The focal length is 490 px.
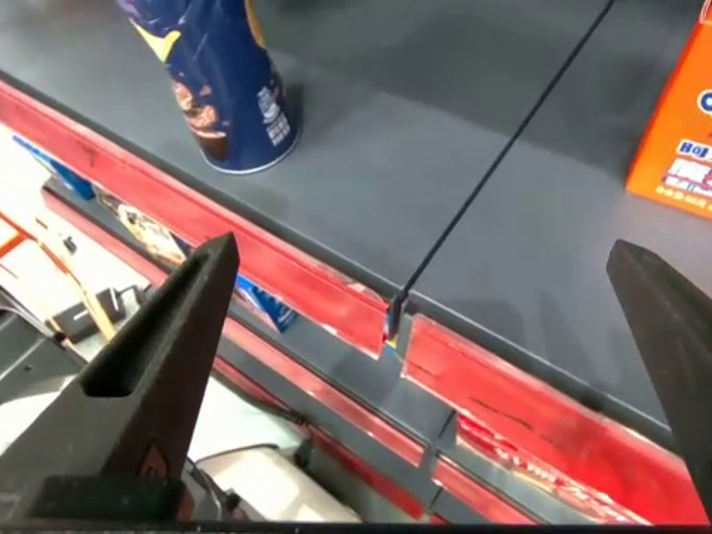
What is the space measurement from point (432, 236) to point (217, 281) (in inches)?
6.78

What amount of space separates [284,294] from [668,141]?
22.3 cm

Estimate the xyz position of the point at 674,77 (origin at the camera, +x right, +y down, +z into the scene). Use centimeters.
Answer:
(13.7, -8.2, 19.8)

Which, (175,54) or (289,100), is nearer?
(175,54)

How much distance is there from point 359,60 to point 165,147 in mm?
150

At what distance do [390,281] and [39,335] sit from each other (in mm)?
325

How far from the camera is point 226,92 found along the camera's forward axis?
10.39 inches

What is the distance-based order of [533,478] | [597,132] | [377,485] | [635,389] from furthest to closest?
1. [377,485]
2. [533,478]
3. [597,132]
4. [635,389]

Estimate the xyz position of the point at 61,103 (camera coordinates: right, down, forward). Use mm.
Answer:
(-227, -127, 393)

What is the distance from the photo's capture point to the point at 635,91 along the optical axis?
0.293 metres

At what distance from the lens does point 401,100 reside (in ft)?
1.067

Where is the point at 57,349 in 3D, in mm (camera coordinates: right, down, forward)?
(-243, 67, 416)

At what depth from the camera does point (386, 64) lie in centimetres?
34.7

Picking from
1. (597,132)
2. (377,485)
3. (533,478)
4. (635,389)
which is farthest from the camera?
(377,485)

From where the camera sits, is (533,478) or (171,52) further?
(533,478)

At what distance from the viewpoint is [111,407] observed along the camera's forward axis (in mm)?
76

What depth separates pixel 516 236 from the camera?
25.6 centimetres

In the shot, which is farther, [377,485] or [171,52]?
[377,485]

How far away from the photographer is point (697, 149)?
213 mm

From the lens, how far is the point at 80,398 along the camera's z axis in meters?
0.078

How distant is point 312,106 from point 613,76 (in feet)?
0.657

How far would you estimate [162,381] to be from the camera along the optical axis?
8.4 cm

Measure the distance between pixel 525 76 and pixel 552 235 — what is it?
0.420 feet
